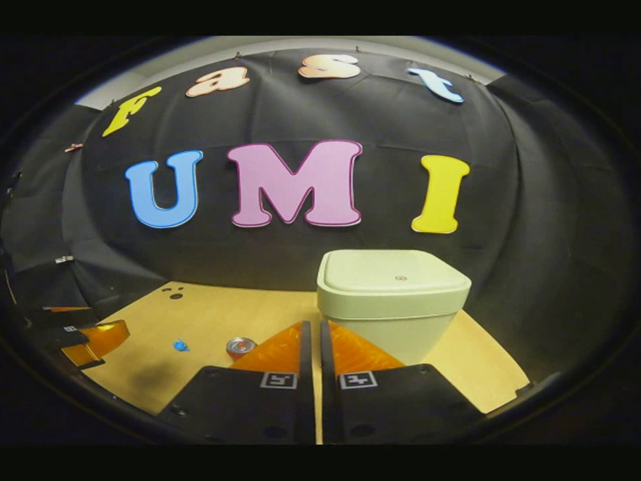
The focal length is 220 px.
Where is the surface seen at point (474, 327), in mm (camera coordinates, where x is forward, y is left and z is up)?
(453, -466, -286)

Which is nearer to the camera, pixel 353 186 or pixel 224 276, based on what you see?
pixel 353 186

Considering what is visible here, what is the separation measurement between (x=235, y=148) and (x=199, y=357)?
0.64 meters

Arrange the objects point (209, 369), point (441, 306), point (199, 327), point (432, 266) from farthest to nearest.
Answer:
point (199, 327)
point (432, 266)
point (441, 306)
point (209, 369)

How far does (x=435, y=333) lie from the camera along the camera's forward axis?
0.797 ft

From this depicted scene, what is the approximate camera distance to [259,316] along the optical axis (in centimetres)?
62.9

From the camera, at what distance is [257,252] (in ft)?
2.26

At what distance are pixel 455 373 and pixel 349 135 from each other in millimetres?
715

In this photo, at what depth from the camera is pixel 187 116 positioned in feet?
1.48

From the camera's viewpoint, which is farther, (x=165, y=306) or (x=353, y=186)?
(x=165, y=306)

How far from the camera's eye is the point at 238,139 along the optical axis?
1.659 ft

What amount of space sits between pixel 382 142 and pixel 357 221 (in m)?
0.27

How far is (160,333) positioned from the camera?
0.45 m

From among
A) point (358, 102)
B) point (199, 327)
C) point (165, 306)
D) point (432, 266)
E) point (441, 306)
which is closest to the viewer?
point (441, 306)

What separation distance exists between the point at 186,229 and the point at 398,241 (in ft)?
2.34

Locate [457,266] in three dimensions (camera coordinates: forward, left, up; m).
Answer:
(0.685, -0.533, -0.110)

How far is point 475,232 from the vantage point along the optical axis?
2.019ft

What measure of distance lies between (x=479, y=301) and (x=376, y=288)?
0.88 meters

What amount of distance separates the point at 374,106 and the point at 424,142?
7.30 inches

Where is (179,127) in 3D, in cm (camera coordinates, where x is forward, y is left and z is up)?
(45.9, 43.9, 41.4)

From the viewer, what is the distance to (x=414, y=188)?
1.843 feet

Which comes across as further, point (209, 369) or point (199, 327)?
point (199, 327)

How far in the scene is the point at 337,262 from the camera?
0.34 metres
